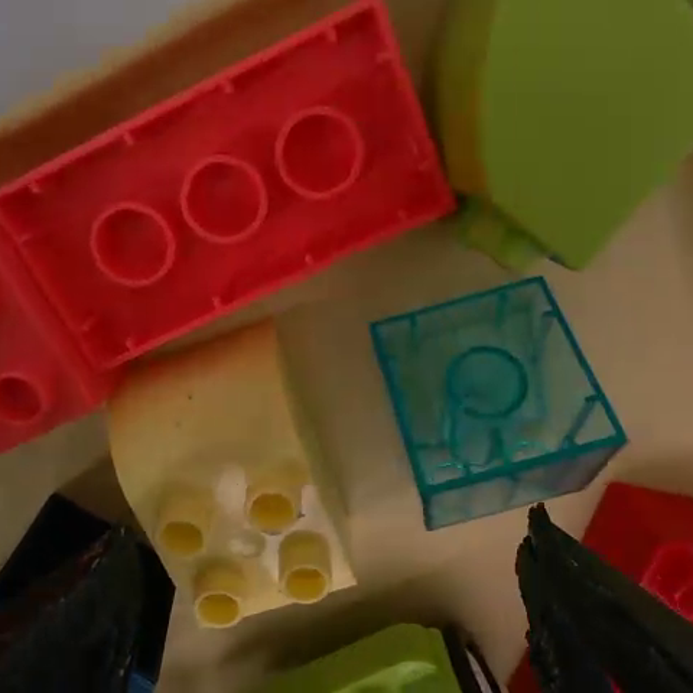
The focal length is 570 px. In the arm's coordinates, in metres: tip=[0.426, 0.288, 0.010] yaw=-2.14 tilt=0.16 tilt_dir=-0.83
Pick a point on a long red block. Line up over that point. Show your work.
Long red block: pixel (224, 195)
Where the gripper would land: (320, 525)
Gap right in the image ≈ -0.015 m
Gap up in the image ≈ 0.058 m
Image right, in the arm's axes = (cos(yaw), sin(yaw)) = (cos(-2.14), sin(-2.14)) = (-0.539, -0.842)
Image up, in the arm's axes = (-sin(yaw), cos(yaw)) = (0.842, -0.539)
Move = gap right × image right + gap up × image up = -0.015 × (-0.539, -0.842) + 0.058 × (0.842, -0.539) = (0.057, -0.019) m
Target = tip + move = (0.426, 0.288) + (0.057, -0.019) = (0.483, 0.269) m
Length of the move = √(0.057² + (-0.019)²) = 0.060 m
Lined up to begin with (within 0.02 m)? 0.060 ≥ 0.02, so no
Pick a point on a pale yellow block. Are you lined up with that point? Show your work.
Pale yellow block: pixel (228, 462)
Where the gripper would land: (320, 525)
Gap right in the image ≈ -0.016 m
Gap up in the image ≈ 0.014 m
Image right, in the arm's axes = (cos(yaw), sin(yaw)) = (cos(-2.14), sin(-2.14)) = (-0.539, -0.842)
Image up, in the arm's axes = (-sin(yaw), cos(yaw)) = (0.842, -0.539)
Move = gap right × image right + gap up × image up = -0.016 × (-0.539, -0.842) + 0.014 × (0.842, -0.539) = (0.020, 0.006) m
Target = tip + move = (0.426, 0.288) + (0.020, 0.006) = (0.446, 0.294) m
Length of the move = √(0.020² + 0.006²) = 0.021 m
Lined up (within 0.02 m)? 0.021 ≥ 0.02, so no
